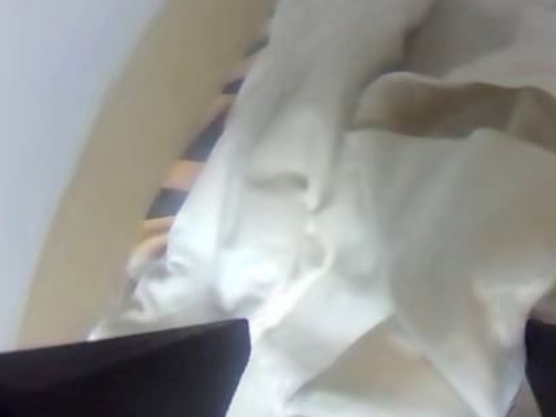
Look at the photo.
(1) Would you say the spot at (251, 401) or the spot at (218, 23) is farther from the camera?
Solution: The spot at (218, 23)
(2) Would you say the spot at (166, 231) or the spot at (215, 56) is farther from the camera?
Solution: The spot at (215, 56)
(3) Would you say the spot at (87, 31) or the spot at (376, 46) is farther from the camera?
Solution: The spot at (87, 31)
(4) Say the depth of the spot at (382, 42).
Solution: 18.6 centimetres
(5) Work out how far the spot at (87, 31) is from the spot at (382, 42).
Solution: 44.6 centimetres
